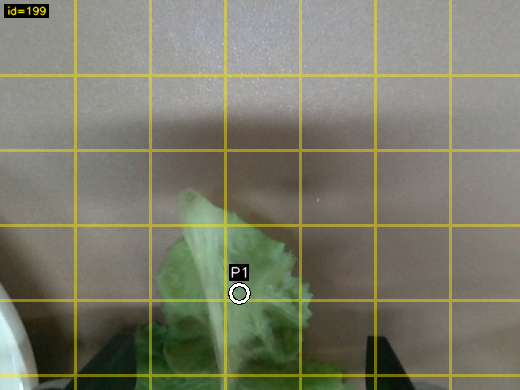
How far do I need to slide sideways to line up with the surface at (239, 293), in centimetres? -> left: 0.4 cm
